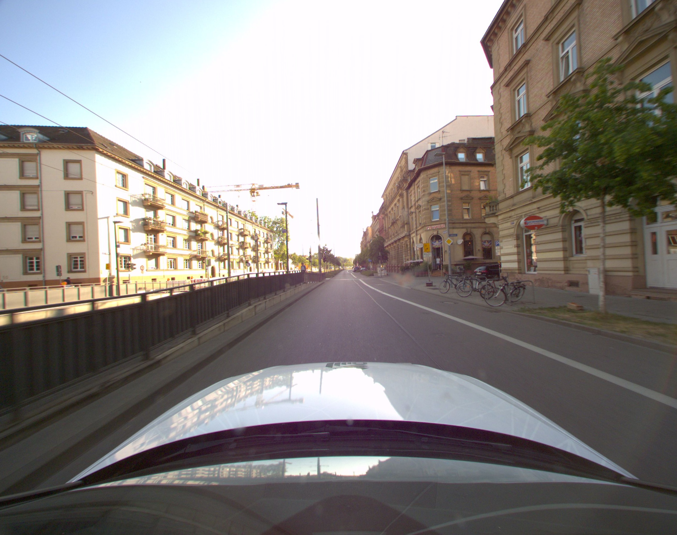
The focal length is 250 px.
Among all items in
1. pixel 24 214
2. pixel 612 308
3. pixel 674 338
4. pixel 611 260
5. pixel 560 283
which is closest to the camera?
pixel 674 338

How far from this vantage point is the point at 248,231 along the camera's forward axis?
6740 centimetres

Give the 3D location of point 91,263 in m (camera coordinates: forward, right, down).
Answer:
(26.23, -26.12, -0.27)

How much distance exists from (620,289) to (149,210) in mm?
44056

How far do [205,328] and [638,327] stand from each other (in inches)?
366

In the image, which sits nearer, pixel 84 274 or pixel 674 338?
pixel 674 338

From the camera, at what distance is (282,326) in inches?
261

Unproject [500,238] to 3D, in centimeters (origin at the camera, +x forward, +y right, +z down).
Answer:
(1637, 1015, -175)

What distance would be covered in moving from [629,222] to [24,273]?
45.2m

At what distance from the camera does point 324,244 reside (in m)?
46.7

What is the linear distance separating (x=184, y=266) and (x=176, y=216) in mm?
7656

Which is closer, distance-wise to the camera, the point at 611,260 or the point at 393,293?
the point at 611,260

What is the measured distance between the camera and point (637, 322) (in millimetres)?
5889

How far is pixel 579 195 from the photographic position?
23.0 feet

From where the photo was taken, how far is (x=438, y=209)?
30.8 m

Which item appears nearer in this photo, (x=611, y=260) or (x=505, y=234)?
(x=611, y=260)

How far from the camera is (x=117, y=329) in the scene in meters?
3.21

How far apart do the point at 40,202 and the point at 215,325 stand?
35152mm

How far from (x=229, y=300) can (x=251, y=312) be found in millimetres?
1204

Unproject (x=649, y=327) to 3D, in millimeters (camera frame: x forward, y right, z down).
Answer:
(5504, 6650, 1312)

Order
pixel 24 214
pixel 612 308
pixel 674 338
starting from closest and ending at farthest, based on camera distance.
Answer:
pixel 674 338 → pixel 612 308 → pixel 24 214

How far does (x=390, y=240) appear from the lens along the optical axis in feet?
176

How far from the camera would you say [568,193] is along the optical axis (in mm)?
7325
